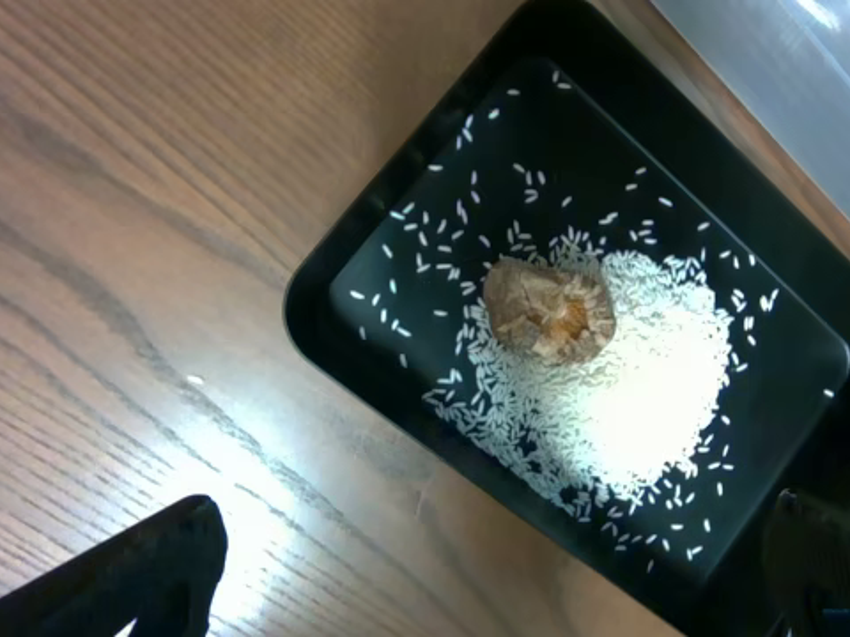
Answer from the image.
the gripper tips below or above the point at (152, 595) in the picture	above
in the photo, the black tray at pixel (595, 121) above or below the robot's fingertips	above
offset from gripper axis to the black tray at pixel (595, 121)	1.9 inches to the right; 1.4 inches up
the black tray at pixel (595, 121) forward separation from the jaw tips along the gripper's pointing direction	8.9 inches
